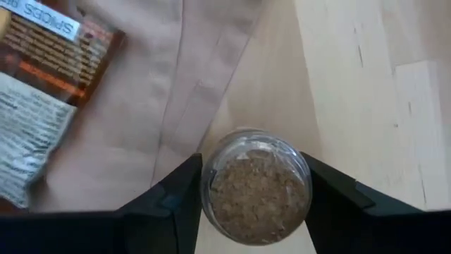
Give me the width of the jar, please. Use millimetres.
37 mm
Give me the depth of the jar. Use millimetres.
73 mm
